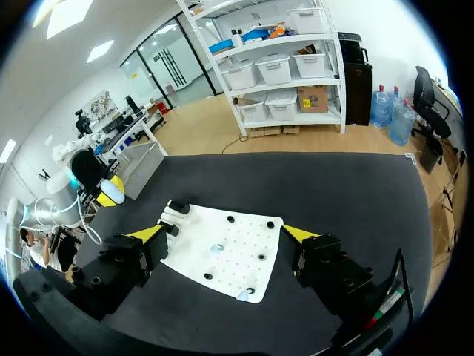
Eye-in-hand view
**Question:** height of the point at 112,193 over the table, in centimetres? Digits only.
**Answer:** 18.1

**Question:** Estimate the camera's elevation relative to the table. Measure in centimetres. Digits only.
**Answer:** 27.3

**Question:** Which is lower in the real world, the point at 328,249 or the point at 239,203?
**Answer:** point at 239,203

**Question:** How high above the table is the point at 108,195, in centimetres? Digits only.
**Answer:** 18.2

